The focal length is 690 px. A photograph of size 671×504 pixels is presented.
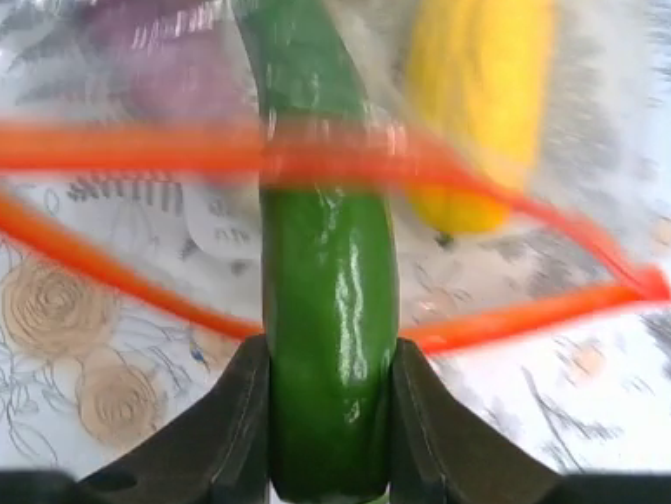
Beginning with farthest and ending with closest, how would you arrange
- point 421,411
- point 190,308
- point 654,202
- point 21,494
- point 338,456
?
1. point 654,202
2. point 190,308
3. point 338,456
4. point 421,411
5. point 21,494

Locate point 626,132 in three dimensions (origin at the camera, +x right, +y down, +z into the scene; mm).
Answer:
(115, -47, 268)

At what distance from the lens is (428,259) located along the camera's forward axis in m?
0.252

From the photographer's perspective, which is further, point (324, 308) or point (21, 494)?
point (324, 308)

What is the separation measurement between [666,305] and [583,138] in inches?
2.83

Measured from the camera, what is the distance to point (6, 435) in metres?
0.228

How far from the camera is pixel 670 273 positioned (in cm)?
26.2

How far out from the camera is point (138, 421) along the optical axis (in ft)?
0.765

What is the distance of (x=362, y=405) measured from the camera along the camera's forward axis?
12.5 centimetres

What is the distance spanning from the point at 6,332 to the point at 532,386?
187 millimetres

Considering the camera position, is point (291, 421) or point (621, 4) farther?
point (621, 4)

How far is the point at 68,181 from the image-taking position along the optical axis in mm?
243

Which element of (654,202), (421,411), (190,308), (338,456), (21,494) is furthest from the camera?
(654,202)

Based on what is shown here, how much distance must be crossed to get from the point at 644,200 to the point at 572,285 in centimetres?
4.6

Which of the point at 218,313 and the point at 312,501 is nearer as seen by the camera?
the point at 312,501

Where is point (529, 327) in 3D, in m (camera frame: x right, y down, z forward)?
(0.072, 0.028, 0.253)

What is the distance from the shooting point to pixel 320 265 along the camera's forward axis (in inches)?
5.11

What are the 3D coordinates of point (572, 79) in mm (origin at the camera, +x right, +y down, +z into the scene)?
(94, -68, 269)

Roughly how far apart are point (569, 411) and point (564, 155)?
97 mm

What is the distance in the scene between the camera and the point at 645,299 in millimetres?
259

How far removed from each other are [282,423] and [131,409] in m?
0.127

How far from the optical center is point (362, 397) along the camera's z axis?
12.5cm

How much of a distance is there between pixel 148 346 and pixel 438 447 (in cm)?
17.1
